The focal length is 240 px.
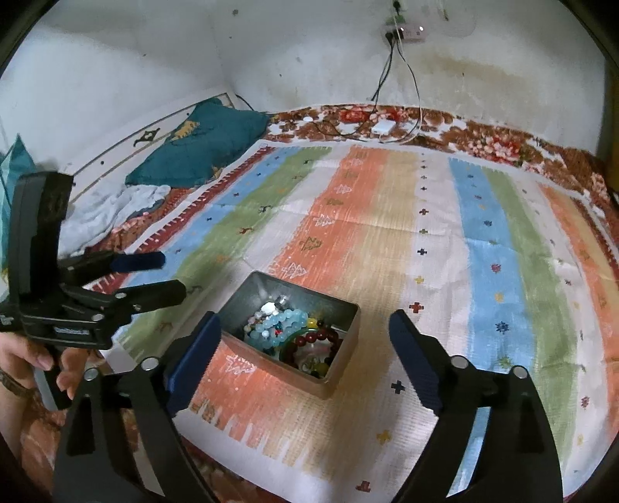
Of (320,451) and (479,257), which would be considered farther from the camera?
(479,257)

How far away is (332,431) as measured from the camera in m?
0.19

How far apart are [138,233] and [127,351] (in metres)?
0.37

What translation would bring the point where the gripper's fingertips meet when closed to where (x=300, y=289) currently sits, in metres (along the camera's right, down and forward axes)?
(-0.010, 0.004, 0.142)

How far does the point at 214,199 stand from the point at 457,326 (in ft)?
2.05

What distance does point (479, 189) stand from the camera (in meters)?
0.48

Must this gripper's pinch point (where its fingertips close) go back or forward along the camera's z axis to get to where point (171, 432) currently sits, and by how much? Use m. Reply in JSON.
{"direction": "back", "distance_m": 0.088}

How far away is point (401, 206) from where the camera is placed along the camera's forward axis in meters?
0.47

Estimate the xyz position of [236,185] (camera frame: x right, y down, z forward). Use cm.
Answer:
(-20.9, -19.5, 64.7)

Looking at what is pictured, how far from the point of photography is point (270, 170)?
0.68 m

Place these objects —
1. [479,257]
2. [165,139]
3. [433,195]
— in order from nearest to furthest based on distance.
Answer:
1. [479,257]
2. [433,195]
3. [165,139]

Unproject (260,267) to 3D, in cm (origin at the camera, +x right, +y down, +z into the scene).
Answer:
(-8.0, 2.3, 39.1)

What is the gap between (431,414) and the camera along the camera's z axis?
7.24 inches

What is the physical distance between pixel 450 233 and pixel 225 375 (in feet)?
1.41

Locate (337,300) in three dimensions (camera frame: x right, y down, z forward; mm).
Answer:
(31, 50, 250)

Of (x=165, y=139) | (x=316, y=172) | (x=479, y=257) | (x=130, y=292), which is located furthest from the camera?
(x=165, y=139)

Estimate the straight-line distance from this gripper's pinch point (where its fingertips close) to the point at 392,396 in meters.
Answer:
0.16

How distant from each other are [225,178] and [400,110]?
2.592ft

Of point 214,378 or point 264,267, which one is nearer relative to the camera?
point 214,378

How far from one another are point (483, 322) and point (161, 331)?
468 millimetres

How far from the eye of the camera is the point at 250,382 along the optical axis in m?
0.25

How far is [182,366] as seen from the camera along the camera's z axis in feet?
0.22

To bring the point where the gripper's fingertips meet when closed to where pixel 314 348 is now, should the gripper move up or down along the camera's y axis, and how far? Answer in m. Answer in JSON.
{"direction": "down", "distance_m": 0.075}

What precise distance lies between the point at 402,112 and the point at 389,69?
0.21 metres

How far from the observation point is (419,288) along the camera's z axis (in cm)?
31.4

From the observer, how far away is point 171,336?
11.61 inches

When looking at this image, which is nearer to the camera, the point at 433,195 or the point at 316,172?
the point at 433,195
